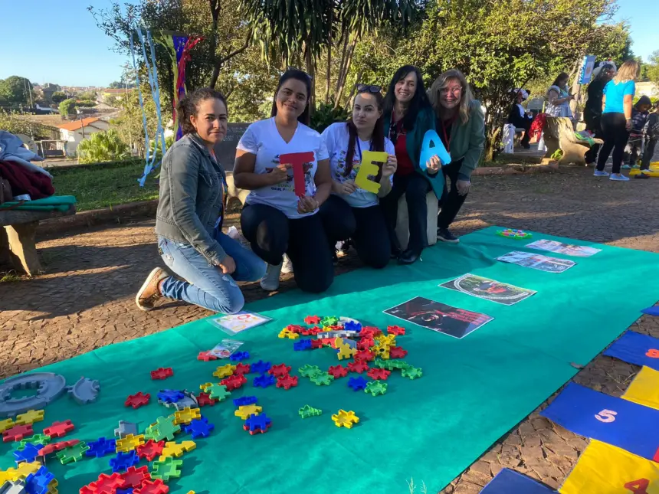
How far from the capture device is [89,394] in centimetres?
225

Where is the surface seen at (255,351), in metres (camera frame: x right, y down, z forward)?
(-0.43, 0.61, 2.68)

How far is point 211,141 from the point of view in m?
2.99

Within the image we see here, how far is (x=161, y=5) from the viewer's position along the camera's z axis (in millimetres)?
12734

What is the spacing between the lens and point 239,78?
1741 centimetres

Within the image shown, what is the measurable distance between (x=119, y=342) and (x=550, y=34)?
1006 cm

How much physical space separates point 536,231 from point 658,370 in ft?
10.3

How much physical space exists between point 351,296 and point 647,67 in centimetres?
9061

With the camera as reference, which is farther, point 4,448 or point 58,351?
point 58,351

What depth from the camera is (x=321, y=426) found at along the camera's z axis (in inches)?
81.4

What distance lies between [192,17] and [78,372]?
42.6ft

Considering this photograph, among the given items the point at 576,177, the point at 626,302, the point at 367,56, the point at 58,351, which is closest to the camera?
the point at 58,351

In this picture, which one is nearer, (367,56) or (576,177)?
(576,177)

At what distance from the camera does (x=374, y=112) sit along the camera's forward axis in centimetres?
378

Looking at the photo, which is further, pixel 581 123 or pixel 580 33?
pixel 581 123

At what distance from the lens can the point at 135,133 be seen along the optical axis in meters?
33.2

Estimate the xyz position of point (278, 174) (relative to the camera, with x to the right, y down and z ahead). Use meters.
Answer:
(-0.37, -0.53, 3.39)

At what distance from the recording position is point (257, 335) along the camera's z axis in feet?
9.44

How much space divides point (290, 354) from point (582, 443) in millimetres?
1498

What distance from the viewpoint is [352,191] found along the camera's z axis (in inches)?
151

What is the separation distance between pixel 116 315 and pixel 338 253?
2.11 meters

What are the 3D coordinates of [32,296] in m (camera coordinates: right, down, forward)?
(-2.26, 0.37, 3.51)

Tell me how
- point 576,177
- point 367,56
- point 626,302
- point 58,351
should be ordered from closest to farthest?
point 58,351 < point 626,302 < point 576,177 < point 367,56
